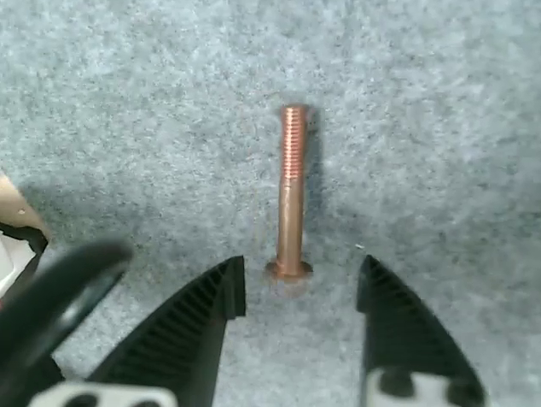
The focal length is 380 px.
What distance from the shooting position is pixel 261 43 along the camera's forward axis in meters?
0.14

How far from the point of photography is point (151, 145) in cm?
16.6

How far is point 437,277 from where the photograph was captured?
173 mm

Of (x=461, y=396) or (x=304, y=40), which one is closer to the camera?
(x=461, y=396)

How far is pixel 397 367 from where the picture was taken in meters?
0.08

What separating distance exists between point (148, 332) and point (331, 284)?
0.11 metres

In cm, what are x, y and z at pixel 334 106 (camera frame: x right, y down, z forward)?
(2.4, -3.7, 14.6)

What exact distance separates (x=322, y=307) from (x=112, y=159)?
0.12m

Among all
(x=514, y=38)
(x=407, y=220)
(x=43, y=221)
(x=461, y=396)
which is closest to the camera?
(x=461, y=396)

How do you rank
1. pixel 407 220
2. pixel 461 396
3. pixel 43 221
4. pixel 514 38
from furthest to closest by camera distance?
pixel 43 221 > pixel 407 220 > pixel 514 38 > pixel 461 396

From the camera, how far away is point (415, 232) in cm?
16.5

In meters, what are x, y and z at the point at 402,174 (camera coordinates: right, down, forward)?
(0.053, -0.011, 0.154)

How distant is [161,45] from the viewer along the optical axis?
0.15m

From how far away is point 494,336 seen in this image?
0.18 metres

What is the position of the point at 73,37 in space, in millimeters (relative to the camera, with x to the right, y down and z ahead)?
(-76, -64, 150)

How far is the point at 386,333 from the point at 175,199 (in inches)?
4.48

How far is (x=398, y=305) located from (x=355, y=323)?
91 mm

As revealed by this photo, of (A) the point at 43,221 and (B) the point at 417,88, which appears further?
(A) the point at 43,221

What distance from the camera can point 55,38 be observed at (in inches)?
5.96

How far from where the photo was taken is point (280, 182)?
15.9 cm

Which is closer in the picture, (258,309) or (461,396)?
(461,396)

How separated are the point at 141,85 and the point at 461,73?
0.12 metres

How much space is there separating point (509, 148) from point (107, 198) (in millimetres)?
171
